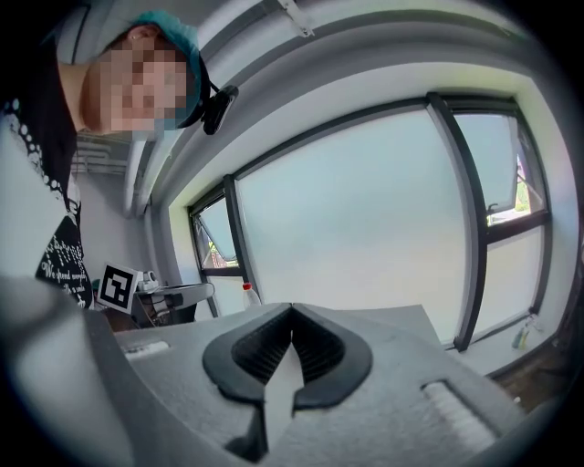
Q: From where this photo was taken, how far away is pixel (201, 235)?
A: About 161.1 cm.
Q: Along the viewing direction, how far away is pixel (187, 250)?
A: It's 145.5 cm away.
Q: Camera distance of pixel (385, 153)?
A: Looks like 66.9 cm.
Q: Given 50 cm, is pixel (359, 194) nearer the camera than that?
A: no
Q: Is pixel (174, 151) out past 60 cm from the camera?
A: yes
